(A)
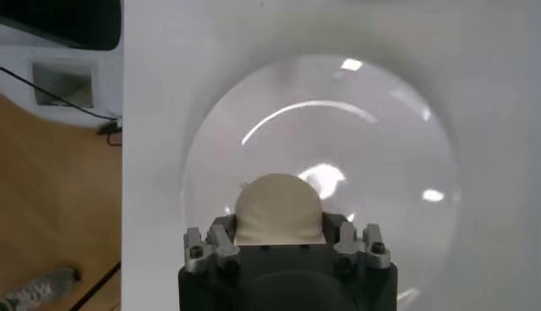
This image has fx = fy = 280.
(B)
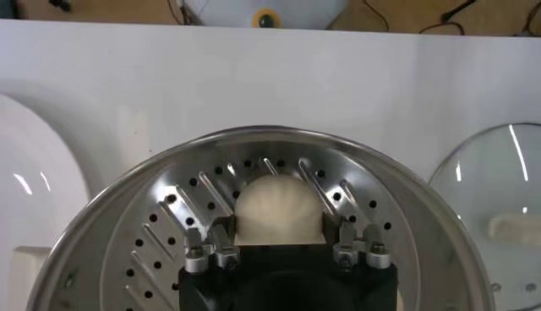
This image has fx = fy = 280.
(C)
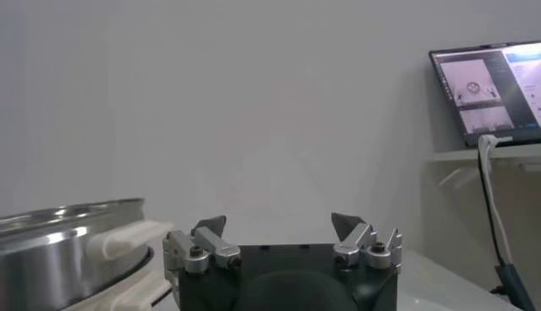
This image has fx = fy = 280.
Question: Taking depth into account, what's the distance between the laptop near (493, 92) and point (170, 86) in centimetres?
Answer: ~74.2 centimeters

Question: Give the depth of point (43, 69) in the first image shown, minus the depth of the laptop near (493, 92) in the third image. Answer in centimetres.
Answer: 20.2 centimeters

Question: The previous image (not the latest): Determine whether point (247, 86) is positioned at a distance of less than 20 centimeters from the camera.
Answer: No

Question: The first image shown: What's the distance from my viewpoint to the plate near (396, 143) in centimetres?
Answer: ~33.1 centimeters

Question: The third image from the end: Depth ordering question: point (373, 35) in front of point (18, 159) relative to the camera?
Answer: Yes

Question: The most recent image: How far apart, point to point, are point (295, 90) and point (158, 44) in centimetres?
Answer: ~34.3 centimeters

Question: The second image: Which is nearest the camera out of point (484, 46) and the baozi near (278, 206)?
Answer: The baozi near (278, 206)

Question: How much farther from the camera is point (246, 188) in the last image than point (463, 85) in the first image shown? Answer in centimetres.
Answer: 31.1 centimeters

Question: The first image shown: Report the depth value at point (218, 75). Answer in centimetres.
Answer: ~32.8 centimeters

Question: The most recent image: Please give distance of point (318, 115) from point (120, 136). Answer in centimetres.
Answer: ~46.9 centimeters

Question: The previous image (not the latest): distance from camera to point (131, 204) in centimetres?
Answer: ~22.0 centimeters

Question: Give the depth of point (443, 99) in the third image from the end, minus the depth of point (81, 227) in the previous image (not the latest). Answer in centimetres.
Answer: 18.0 centimeters

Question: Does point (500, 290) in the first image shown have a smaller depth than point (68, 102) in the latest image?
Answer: Yes

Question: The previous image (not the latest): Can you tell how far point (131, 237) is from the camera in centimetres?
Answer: ~23.2 centimeters

